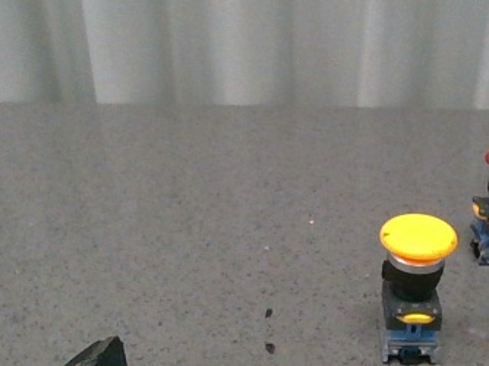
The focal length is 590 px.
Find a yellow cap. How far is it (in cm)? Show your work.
Position in the image: (416, 237)
Edges: (379, 238), (457, 238)
Size in the image = 457 − 379 = 78 px
Physical size ≈ 3.9 cm
Distance from the camera = focal length × physical size ÷ size in the image = 590 × 3.9 ÷ 78 = 29.5 cm
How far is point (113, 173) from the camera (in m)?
0.532
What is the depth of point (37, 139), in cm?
60.4
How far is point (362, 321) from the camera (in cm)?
35.1
